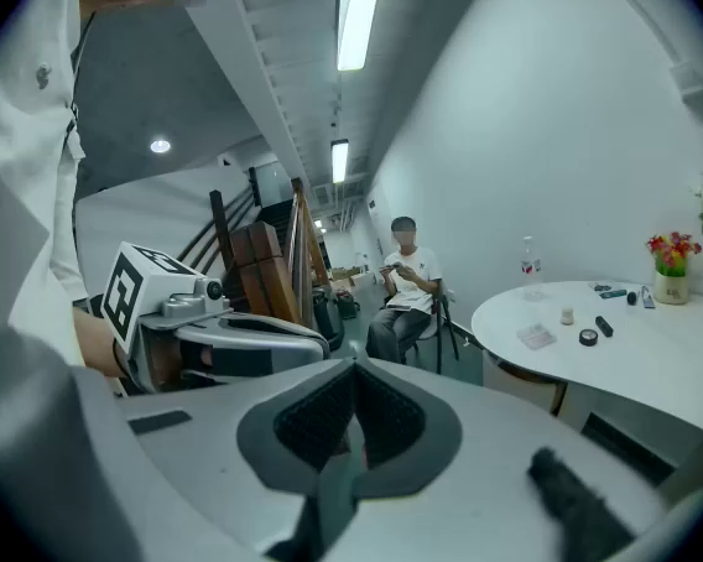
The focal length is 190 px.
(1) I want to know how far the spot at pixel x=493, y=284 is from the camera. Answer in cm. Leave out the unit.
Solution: 108.7
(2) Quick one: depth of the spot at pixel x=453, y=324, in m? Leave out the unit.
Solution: 1.784
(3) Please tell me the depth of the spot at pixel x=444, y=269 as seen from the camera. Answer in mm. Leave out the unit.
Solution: 1707
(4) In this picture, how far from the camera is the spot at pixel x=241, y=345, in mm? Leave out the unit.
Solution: 108
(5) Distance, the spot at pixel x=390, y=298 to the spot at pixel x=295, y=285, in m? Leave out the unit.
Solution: 0.787
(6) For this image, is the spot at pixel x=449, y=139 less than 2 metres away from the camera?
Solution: Yep.
